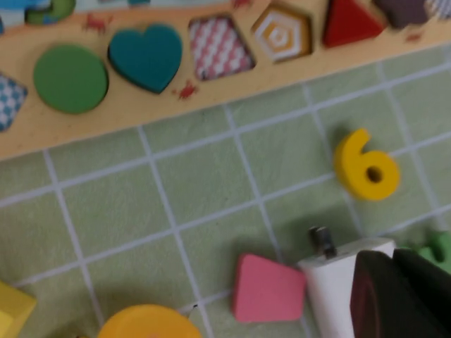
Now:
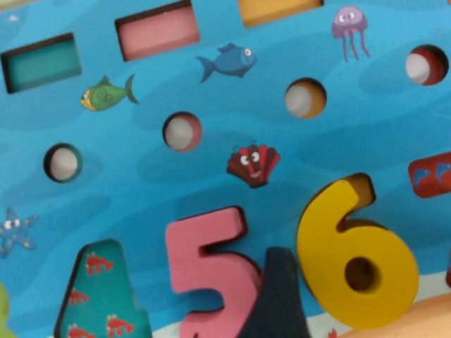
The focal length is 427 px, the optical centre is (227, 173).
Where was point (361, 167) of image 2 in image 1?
out of view
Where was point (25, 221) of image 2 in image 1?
out of view
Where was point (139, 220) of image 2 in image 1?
out of view
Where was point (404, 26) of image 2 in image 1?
out of view
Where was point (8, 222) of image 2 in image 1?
out of view
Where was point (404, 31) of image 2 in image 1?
out of view
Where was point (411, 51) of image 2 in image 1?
out of view
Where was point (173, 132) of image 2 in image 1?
out of view
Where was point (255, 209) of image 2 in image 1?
out of view
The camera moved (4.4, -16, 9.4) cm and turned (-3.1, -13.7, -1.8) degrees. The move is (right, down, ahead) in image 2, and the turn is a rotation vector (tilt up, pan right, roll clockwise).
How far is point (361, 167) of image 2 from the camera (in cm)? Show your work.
Same point in image 1: out of view, so can't triangulate
Estimated depth ≈ 12.9 cm
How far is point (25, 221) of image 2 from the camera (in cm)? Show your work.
Same point in image 1: out of view, so can't triangulate
Estimated depth ≈ 13.5 cm
